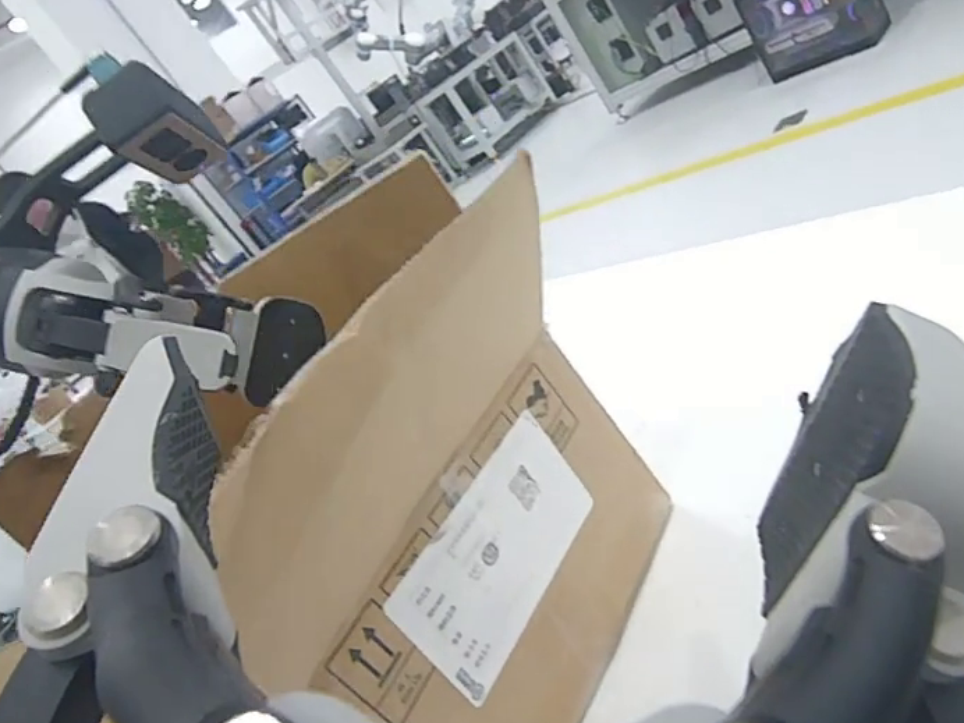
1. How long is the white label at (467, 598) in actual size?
About 0.117 metres.
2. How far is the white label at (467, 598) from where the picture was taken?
Somewhere near 0.311 metres.
